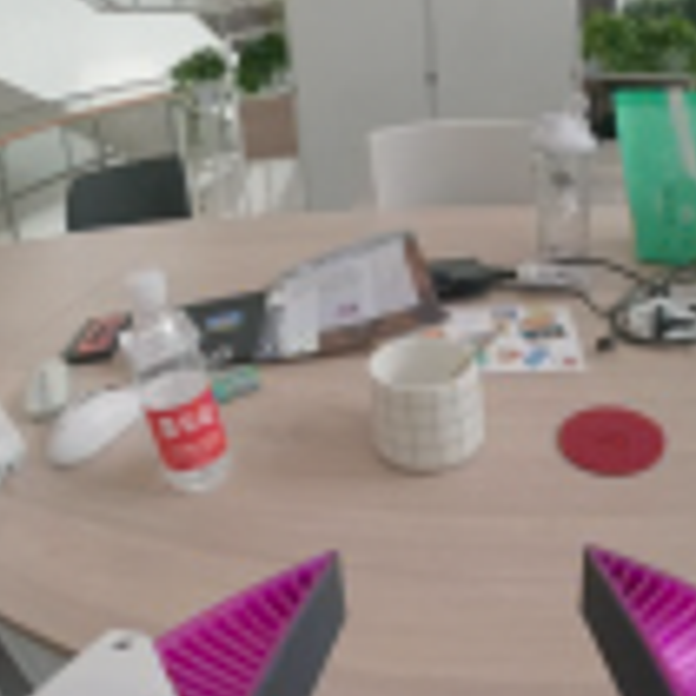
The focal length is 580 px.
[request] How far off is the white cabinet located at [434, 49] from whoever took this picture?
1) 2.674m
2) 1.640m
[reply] 1)
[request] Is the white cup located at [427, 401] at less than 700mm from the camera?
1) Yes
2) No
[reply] 1)
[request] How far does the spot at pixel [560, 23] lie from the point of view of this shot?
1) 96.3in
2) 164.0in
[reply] 1)
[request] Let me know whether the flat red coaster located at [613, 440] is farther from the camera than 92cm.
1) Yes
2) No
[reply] 2)
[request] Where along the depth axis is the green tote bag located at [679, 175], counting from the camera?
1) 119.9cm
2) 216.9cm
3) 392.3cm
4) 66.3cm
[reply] 4)
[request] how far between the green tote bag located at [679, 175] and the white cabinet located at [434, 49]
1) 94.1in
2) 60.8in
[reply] 1)
